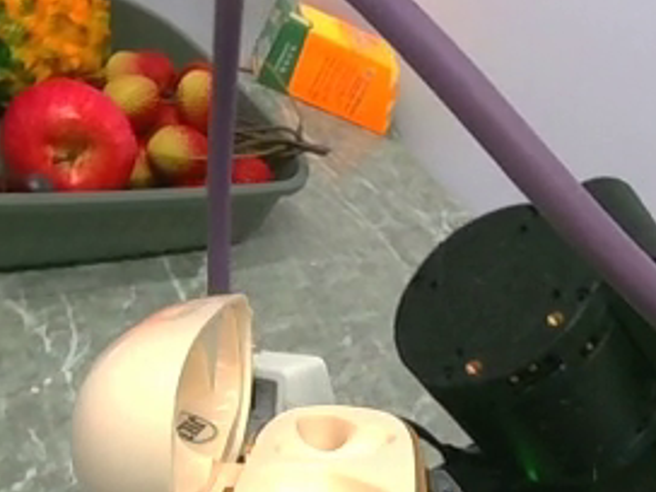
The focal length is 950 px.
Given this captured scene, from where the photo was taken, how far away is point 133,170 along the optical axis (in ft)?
1.95

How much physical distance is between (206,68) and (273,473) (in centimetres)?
60.3

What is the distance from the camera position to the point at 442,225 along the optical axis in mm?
871

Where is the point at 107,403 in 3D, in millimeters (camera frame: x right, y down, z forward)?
(-22, 16, 94)

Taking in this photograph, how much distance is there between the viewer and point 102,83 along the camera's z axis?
668 millimetres

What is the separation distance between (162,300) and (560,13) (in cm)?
51.2

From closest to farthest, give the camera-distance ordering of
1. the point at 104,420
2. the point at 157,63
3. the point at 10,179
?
the point at 104,420, the point at 10,179, the point at 157,63

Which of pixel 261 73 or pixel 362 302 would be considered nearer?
pixel 362 302

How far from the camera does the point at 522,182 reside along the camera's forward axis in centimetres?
14.0

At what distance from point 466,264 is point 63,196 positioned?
32.4cm

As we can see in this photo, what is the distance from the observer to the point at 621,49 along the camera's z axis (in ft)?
2.81

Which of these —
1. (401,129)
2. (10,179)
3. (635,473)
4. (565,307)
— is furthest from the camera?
(401,129)

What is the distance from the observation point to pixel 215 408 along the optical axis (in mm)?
121

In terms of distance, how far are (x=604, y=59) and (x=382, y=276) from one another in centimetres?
31.2

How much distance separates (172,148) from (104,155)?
0.06 metres

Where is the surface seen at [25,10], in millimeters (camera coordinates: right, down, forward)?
(-187, -144, 620)

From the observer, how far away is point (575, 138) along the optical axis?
89.0 cm

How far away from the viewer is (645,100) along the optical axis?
84.3cm

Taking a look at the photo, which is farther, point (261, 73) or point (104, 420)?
point (261, 73)

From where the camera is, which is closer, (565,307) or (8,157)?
(565,307)

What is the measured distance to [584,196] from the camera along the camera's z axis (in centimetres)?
14.0

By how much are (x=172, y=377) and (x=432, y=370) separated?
13.4 centimetres

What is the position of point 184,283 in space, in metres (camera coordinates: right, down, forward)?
(-0.090, 0.025, 0.606)
